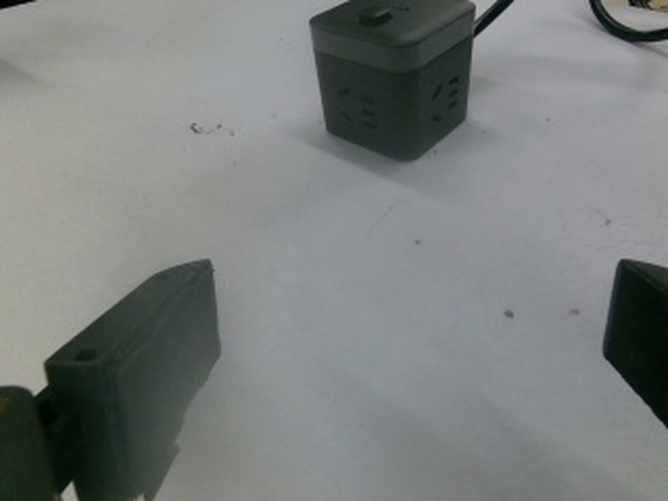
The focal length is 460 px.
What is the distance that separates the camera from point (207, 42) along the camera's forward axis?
35.6cm

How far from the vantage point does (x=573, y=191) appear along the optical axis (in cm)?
18.8

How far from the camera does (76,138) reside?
0.27m

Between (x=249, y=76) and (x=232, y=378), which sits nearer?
(x=232, y=378)

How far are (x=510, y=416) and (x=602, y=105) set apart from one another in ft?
0.62

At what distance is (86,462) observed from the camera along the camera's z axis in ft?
0.22

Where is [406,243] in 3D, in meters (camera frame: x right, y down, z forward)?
(0.029, -0.003, 0.180)

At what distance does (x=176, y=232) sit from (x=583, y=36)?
0.942 feet

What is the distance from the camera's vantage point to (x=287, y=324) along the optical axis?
160mm

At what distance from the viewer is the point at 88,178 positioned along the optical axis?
9.53 inches

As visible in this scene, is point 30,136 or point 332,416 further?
point 30,136

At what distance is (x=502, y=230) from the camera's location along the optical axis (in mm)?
177

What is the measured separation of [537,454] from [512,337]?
0.04 meters

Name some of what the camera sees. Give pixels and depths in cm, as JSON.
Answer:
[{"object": "cube", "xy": [393, 74], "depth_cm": 18.7}]

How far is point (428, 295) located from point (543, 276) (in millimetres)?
43

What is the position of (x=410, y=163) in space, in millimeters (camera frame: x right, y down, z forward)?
(37, -42, 215)

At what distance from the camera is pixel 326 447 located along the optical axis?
0.421ft

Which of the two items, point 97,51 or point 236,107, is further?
point 97,51
